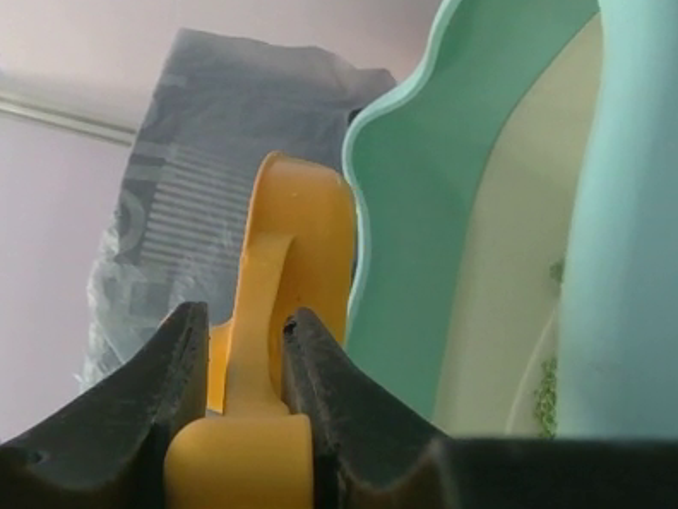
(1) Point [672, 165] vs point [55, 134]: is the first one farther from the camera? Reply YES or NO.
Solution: NO
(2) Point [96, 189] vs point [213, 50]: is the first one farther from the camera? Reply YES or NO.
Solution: YES
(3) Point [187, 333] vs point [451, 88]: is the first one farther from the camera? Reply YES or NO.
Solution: NO
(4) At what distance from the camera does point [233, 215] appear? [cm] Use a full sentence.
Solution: The range from the camera to point [233, 215] is 43.8 centimetres.
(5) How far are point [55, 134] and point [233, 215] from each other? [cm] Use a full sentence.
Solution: Point [233, 215] lies at a distance from point [55, 134] of about 71.5 centimetres.
